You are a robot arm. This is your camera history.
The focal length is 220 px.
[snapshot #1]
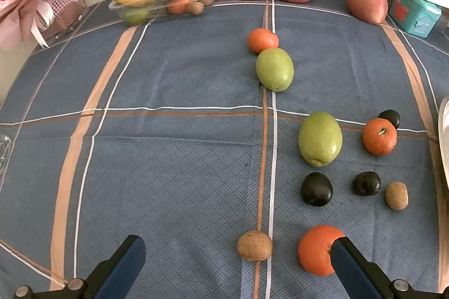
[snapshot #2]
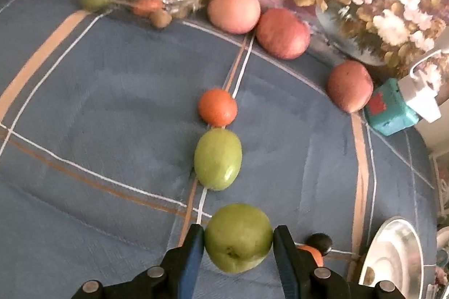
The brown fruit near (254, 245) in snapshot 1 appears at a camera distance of 16.0 cm.
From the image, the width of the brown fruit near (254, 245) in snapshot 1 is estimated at 2.7 cm.
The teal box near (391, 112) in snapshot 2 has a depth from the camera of 30.9 cm.
